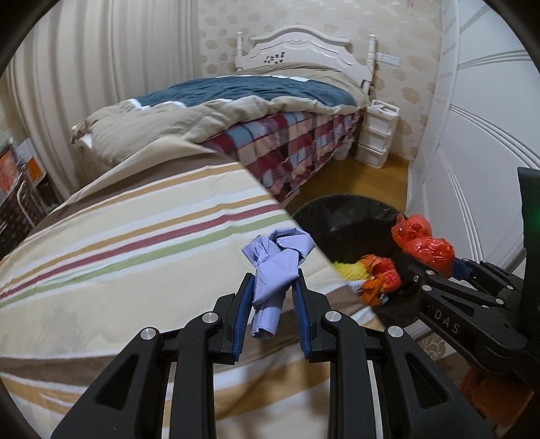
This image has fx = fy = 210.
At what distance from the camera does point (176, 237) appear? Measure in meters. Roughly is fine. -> Around 0.20 m
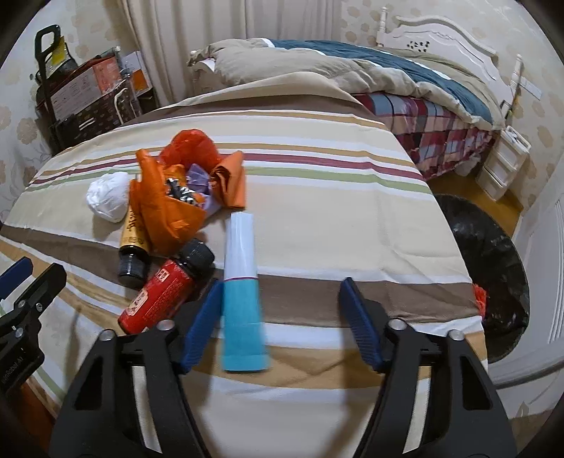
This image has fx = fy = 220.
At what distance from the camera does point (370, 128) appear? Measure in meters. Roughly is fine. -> Around 0.25 m
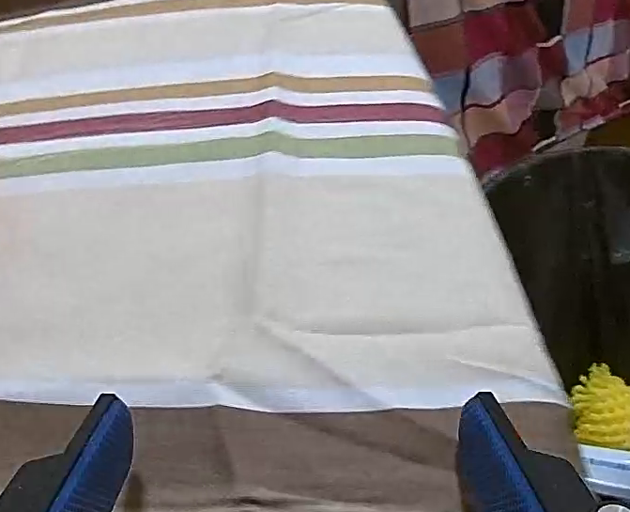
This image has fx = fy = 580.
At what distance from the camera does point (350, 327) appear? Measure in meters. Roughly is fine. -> Around 0.15 m
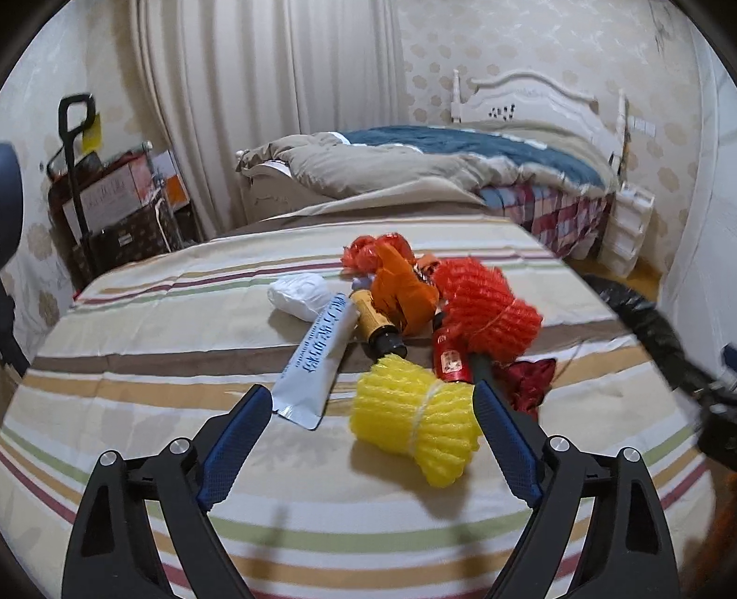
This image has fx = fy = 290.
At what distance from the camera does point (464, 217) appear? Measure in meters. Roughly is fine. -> Around 0.40 m
